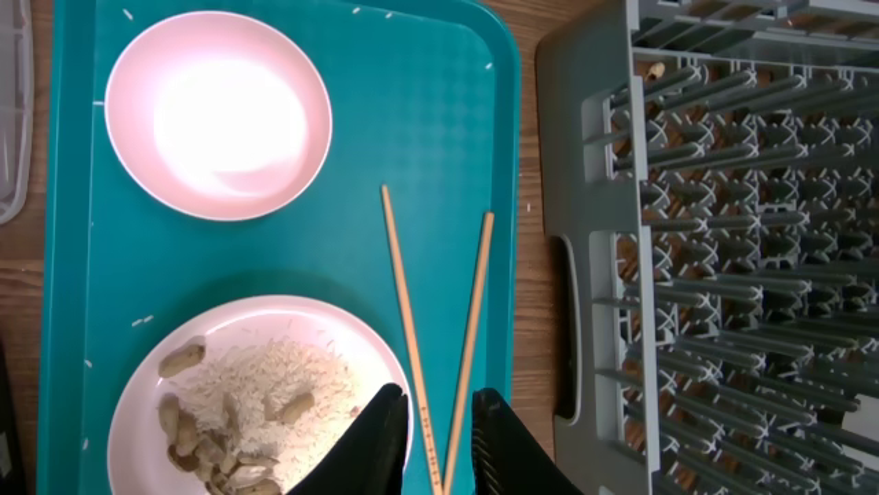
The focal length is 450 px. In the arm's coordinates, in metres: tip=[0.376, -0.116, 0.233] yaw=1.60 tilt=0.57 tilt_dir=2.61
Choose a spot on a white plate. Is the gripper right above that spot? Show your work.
White plate: pixel (263, 318)
Spot straight below the gripper: (332, 299)
Offset right in the image ~ -0.046 m
Offset up in the image ~ -0.012 m
Image right, in the arm's axes = (cos(yaw), sin(yaw)) = (cos(1.60), sin(1.60)) = (-0.029, 1.000)
Image up, in the arm's axes = (-sin(yaw), cos(yaw)) = (-1.000, -0.029)
Move = offset right * image right + offset up * image up = -0.046 * (-0.029, 1.000) + (-0.012) * (-1.000, -0.029) = (0.013, -0.046) m
Goal = tip + move = (0.376, -0.116) + (0.013, -0.046) = (0.389, -0.162) m
Distance to move = sqrt(0.013**2 + (-0.046)**2) = 0.048 m
Lined up (within 0.02 m)? 0.048 >= 0.02, so no
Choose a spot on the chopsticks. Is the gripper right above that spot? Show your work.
Chopsticks: pixel (408, 318)
Spot straight below the gripper: (332, 299)
Offset right in the image ~ 0.056 m
Offset up in the image ~ -0.015 m
Image right, in the arm's axes = (cos(yaw), sin(yaw)) = (cos(1.60), sin(1.60)) = (-0.029, 1.000)
Image up, in the arm's axes = (-sin(yaw), cos(yaw)) = (-1.000, -0.029)
Move = offset right * image right + offset up * image up = 0.056 * (-0.029, 1.000) + (-0.015) * (-1.000, -0.029) = (0.013, 0.056) m
Goal = tip + move = (0.376, -0.116) + (0.013, 0.056) = (0.389, -0.060) m
Distance to move = sqrt(0.013**2 + 0.056**2) = 0.057 m
Lined up (within 0.02 m)? 0.057 >= 0.02, so no
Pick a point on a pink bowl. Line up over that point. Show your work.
Pink bowl: pixel (217, 113)
Spot straight below the gripper: (332, 299)
Offset right in the image ~ -0.076 m
Offset up in the image ~ 0.122 m
Image right, in the arm's axes = (cos(yaw), sin(yaw)) = (cos(1.60), sin(1.60)) = (-0.029, 1.000)
Image up, in the arm's axes = (-sin(yaw), cos(yaw)) = (-1.000, -0.029)
Move = offset right * image right + offset up * image up = -0.076 * (-0.029, 1.000) + 0.122 * (-1.000, -0.029) = (-0.120, -0.080) m
Goal = tip + move = (0.376, -0.116) + (-0.120, -0.080) = (0.256, -0.196) m
Distance to move = sqrt((-0.120)**2 + (-0.080)**2) = 0.144 m
Lined up before the move (within 0.02 m)? 0.144 >= 0.02, so no
